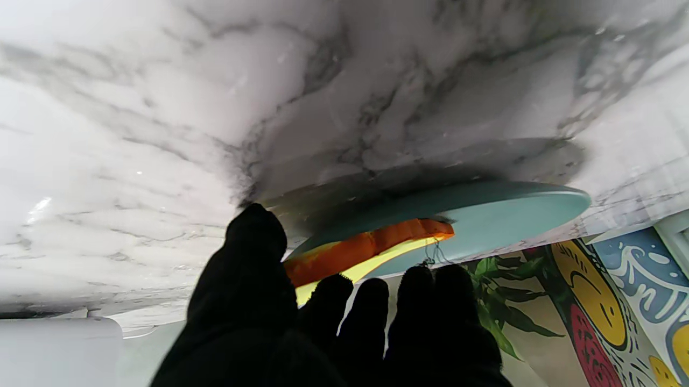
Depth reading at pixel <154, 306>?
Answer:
12.7 inches
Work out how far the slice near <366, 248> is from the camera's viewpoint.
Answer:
4.3 inches
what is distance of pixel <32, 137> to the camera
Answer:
2.5 inches
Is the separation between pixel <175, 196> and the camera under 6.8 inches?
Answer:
yep
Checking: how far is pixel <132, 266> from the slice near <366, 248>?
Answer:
5.7 inches
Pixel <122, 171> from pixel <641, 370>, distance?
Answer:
37.9 inches
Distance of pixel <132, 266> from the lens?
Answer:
6.7 inches
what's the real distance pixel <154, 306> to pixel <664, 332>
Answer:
39.2 inches
